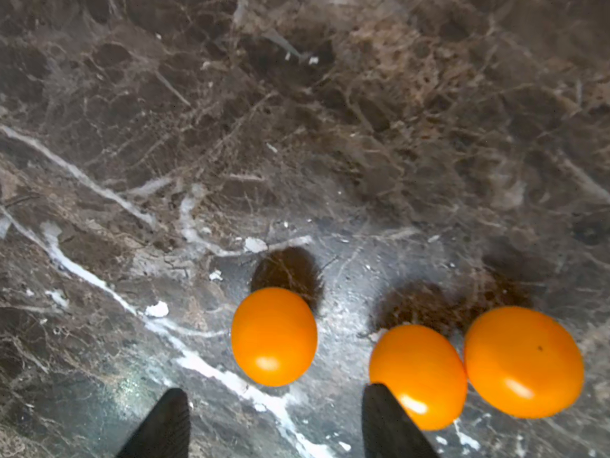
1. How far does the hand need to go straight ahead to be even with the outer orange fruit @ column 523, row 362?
0.016m.
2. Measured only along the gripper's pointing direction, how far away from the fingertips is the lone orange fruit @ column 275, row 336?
0.030m.
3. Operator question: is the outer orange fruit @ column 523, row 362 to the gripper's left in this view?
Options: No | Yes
No
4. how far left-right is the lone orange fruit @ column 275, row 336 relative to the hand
Left: 0.001m.
